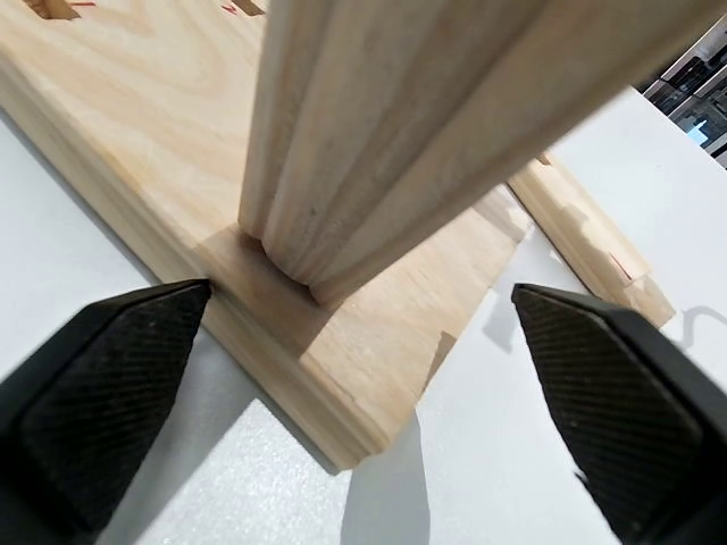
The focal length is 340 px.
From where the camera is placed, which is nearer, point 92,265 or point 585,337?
point 585,337

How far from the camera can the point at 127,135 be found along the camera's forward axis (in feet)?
0.336

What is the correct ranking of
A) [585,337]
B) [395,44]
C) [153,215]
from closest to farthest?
[395,44] → [585,337] → [153,215]

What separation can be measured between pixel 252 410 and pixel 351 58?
8.9 cm

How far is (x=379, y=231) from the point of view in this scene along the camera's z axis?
67 millimetres

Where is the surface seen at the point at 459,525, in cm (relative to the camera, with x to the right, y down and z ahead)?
(2.9, 7.4, 10.5)

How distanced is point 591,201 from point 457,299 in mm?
180

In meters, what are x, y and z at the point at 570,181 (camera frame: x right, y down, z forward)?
(0.147, -0.073, 0.244)

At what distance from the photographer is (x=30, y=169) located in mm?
106

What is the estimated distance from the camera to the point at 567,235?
0.224 meters

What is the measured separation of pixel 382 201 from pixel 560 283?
0.640 feet

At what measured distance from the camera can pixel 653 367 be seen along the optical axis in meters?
0.055

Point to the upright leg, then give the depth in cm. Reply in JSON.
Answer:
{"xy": [432, 124], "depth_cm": 5.3}

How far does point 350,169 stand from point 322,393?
5.7 centimetres

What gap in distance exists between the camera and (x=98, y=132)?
0.322ft

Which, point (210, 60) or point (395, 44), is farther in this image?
point (210, 60)

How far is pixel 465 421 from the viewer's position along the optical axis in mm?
126

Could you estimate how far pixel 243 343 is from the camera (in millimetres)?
97
